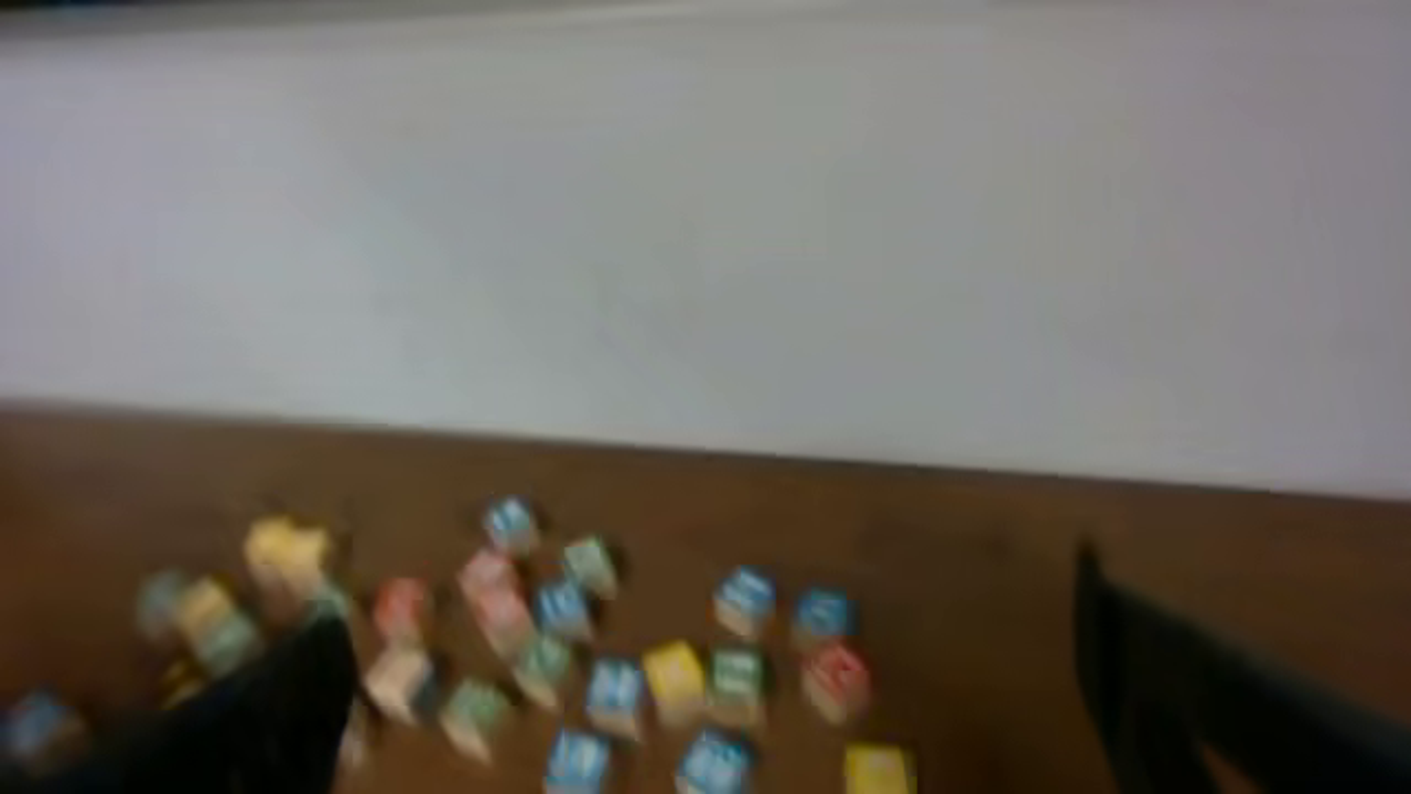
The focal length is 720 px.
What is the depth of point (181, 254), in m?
0.64
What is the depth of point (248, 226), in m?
0.61
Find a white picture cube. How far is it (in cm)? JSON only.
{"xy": [614, 684], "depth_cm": 44.2}
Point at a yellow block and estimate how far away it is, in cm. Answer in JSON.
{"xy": [885, 762], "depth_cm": 39.0}
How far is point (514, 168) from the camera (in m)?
0.53
